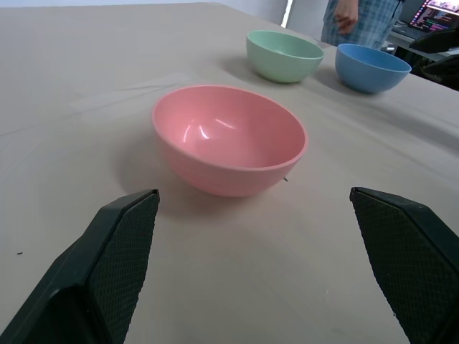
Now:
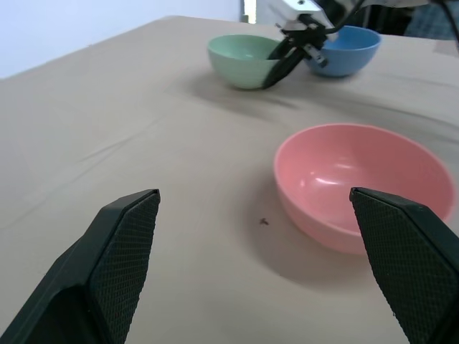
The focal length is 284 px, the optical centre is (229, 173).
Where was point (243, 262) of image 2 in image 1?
[251, 216]
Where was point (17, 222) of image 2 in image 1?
[32, 127]
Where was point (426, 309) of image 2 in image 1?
on the gripper
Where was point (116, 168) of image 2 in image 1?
[139, 109]
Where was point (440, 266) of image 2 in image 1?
on the gripper
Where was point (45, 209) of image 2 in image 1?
[62, 124]
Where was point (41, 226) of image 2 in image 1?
[57, 137]
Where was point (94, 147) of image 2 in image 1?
[119, 86]
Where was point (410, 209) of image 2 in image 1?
on the gripper
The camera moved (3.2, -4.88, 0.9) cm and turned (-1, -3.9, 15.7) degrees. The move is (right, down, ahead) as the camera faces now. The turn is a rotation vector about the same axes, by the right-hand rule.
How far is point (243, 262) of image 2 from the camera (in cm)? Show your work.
Same point in image 1: (251, 216)
Lens distortion: small
Without the rotation = (251, 216) rotated by (1, 3.9, -15.7) degrees = (281, 201)
Disparity in y = 201 − 262 = -61 px
Pixels from centre = 201 − 173 = 28 px
Depth = (focal length × move down − pixels from centre × move ahead) / disparity = (284 × (-4.88) − 28 × 0.9) / (-61) = (-1385.92 − 25.2) / (-61) = -1411.12 / (-61) = 23.1 cm
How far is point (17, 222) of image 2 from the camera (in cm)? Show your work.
Same point in image 1: (32, 127)
Lens distortion: small
Without the rotation = (32, 127) rotated by (1, 3.9, -15.7) degrees = (54, 174)
Disparity in y = 174 − 222 = -48 px
Pixels from centre = 174 − 173 = 1 px
Depth = (focal length × move down − pixels from centre × move ahead) / disparity = (284 × (-4.88) − 1 × 0.9) / (-48) = (-1385.92 − 0.9) / (-48) = -1386.82 / (-48) = 28.9 cm
